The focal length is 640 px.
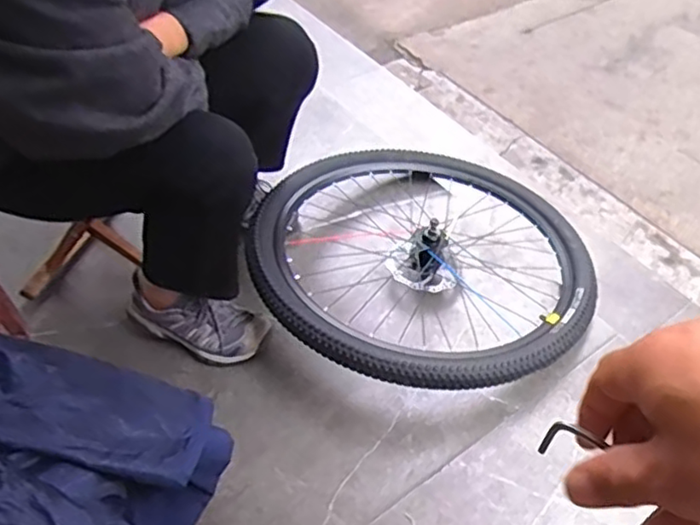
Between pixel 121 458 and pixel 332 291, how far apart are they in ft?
1.54

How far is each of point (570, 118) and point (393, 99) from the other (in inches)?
22.13

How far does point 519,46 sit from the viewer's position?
7.107 feet

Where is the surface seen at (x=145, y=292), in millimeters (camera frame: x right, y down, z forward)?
(-323, 55, 1117)

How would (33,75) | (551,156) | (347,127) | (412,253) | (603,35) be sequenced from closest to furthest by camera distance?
(33,75), (412,253), (347,127), (551,156), (603,35)

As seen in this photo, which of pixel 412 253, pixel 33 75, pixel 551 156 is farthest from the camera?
pixel 551 156

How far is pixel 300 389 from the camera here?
1100mm

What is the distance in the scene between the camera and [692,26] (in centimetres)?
220.9

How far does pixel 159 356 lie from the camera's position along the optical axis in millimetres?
1181

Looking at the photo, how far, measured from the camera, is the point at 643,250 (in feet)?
5.21

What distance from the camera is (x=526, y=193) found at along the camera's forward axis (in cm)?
133.8

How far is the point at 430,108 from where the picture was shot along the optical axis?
75.20 inches

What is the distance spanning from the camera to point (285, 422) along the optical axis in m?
1.07

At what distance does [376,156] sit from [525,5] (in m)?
1.41

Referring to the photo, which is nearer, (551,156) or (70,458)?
(70,458)

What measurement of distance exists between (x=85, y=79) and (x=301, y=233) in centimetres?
66.7

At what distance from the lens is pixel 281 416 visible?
107.9 centimetres

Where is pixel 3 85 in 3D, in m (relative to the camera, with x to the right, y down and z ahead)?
(-0.353, -0.181, 0.763)

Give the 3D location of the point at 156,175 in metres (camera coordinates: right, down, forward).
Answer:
(-0.239, -0.107, 0.891)

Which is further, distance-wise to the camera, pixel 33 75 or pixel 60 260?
pixel 60 260

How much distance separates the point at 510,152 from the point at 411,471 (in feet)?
3.75

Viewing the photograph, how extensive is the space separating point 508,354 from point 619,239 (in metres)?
0.81

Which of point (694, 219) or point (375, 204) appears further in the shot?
point (694, 219)
